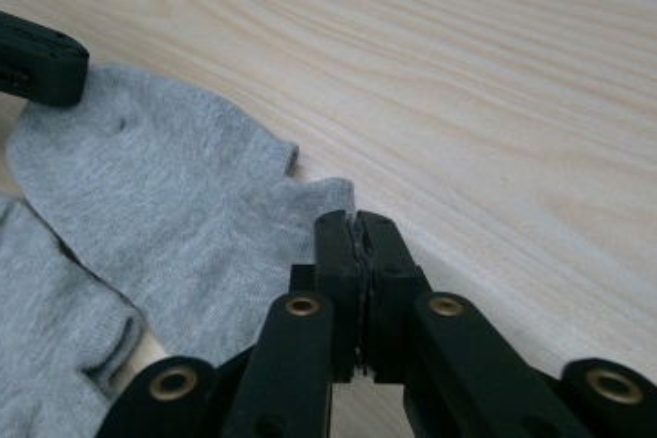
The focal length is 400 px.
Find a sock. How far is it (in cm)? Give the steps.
Position in the image: (148, 168)
Edges: (102, 277), (229, 103)
Apparent span = sqrt((229 - 102)^2 + (277 - 103)^2) = 215 px
Physical span: about 7.8 cm
Distance from the camera = focal length * physical span / apparent span = 400 * 7.8 / 215 = 14.5 cm
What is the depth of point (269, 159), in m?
0.137
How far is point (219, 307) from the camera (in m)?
0.108
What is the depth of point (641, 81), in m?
0.143
